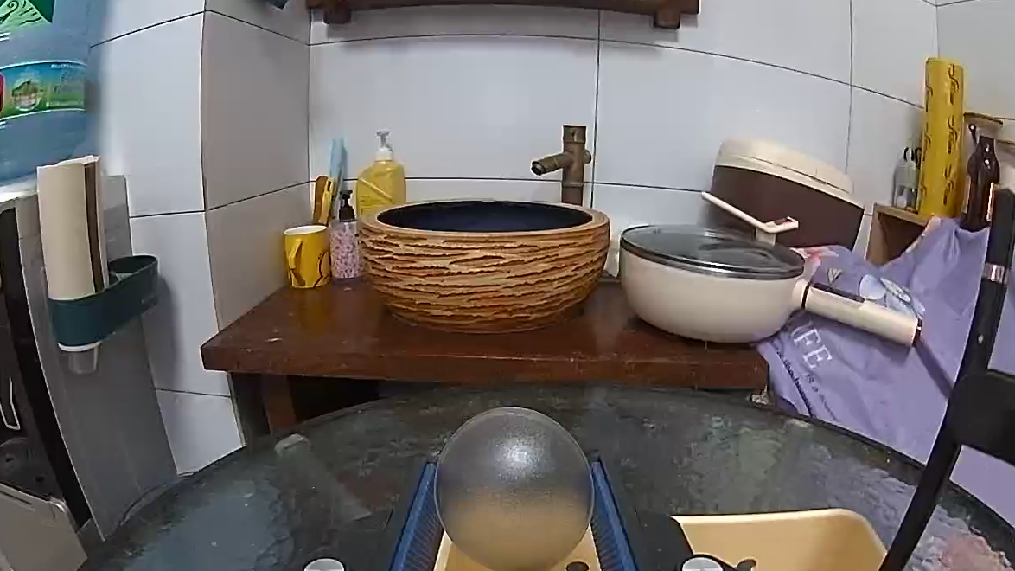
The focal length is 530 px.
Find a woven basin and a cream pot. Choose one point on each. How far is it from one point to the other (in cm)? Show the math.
Woven basin: at (462, 266), depth ~ 65.4 cm
Cream pot: at (711, 285), depth ~ 64.1 cm
Gap across the image ~ 31.6 cm
Depth gap = 65.4 - 64.1 = 1.3 cm
Total distance = sqrt(gap across the image**2 + depth gap**2) = sqrt(31.6**2 + 1.3**2) = 31.6 cm
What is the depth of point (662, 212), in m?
1.05
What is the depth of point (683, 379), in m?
0.66
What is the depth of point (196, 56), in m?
0.57
